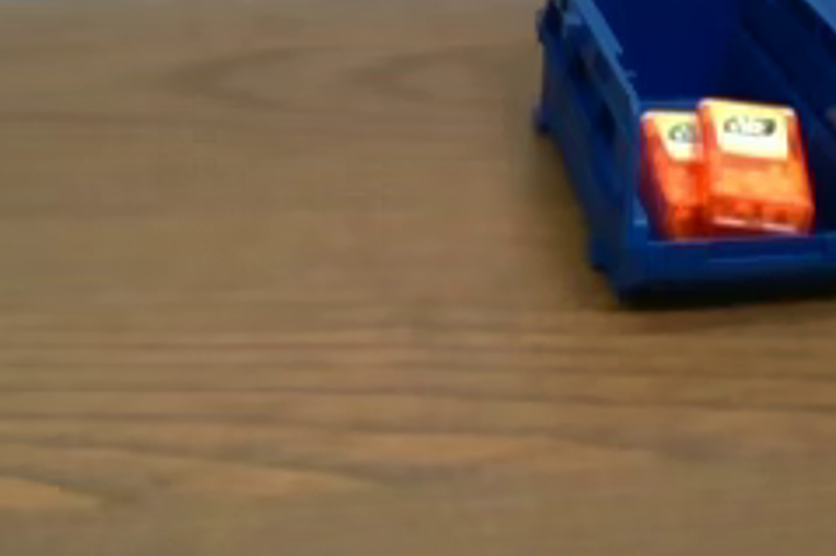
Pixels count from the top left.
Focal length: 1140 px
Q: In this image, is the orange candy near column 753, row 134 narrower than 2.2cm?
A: no
